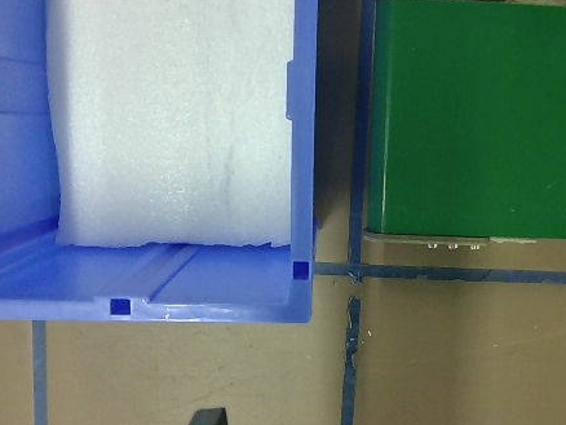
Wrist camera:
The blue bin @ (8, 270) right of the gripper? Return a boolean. false
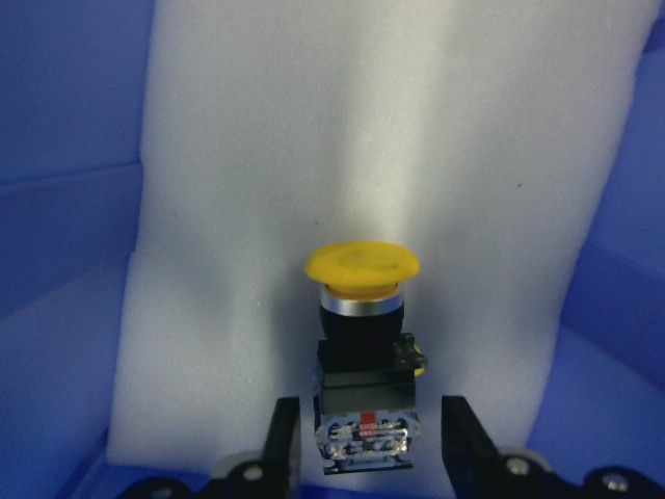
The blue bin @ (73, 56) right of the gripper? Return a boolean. false
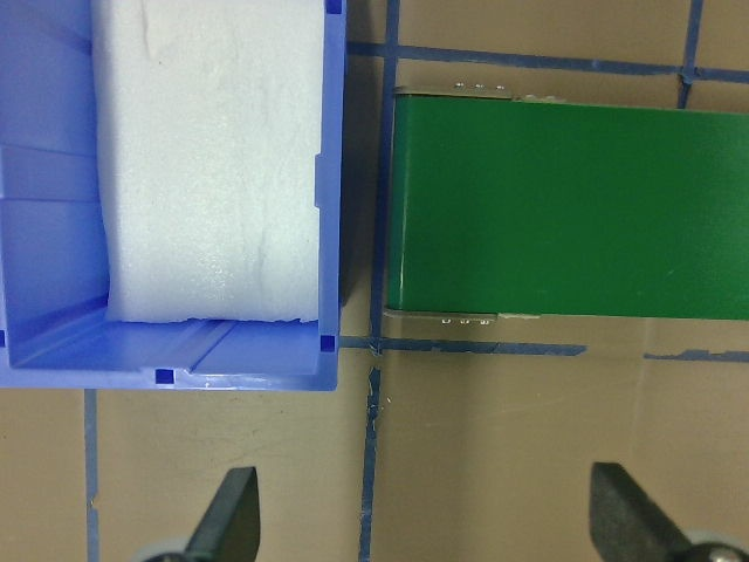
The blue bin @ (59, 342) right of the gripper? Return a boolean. false
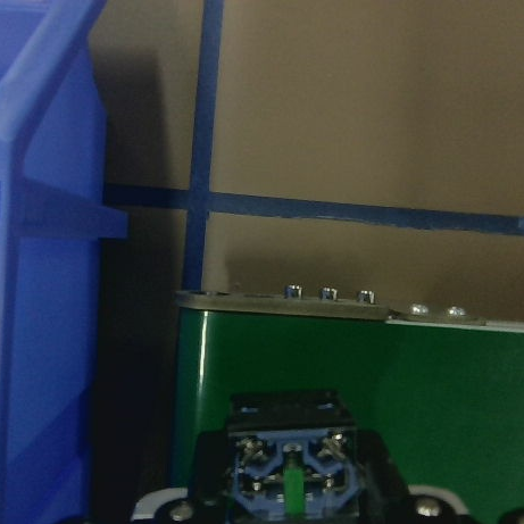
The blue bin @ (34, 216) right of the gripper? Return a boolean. false
